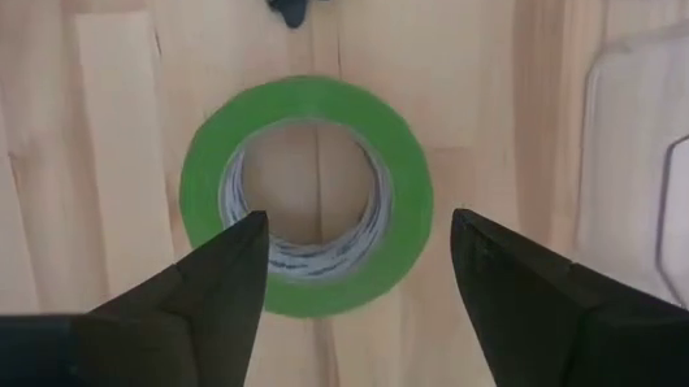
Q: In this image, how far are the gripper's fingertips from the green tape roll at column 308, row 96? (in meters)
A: Distance is 0.097 m.
